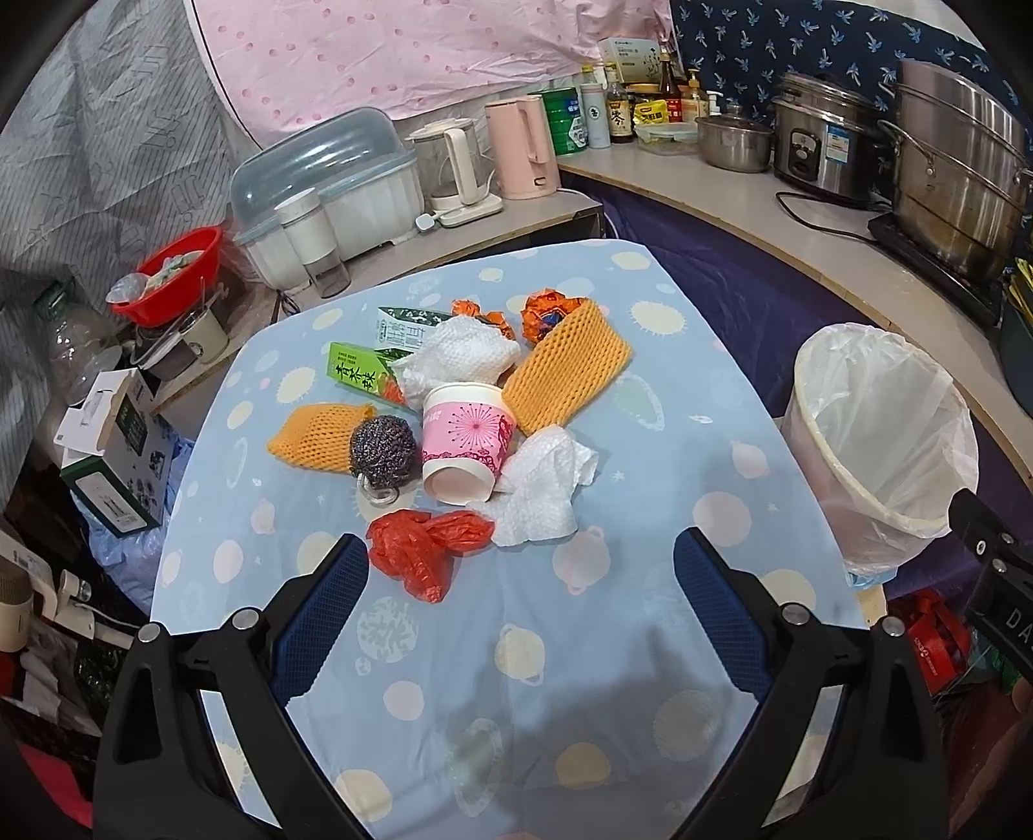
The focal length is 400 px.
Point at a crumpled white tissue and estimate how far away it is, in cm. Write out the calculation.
Location: (549, 485)
Edges: (512, 546), (574, 439)
Size in pixels = √((574 − 512)² + (546 − 439)²) = 124 px
Physical size ≈ 8.6 cm
Depth = focal length × physical size / size in pixels = 400 × 8.6 / 124 = 27.7 cm
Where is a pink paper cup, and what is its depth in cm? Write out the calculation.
Location: (465, 445)
Edges: (422, 440), (509, 447)
Size in pixels = √((509 − 422)² + (447 − 440)²) = 87 px
Physical size ≈ 6.6 cm
Depth = focal length × physical size / size in pixels = 400 × 6.6 / 87 = 30.3 cm
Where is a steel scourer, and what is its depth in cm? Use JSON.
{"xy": [383, 448], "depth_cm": 29.5}
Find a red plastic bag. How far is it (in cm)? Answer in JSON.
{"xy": [423, 550], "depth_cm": 25.3}
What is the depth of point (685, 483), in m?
0.287
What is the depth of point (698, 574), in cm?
9.4
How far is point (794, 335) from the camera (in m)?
0.541
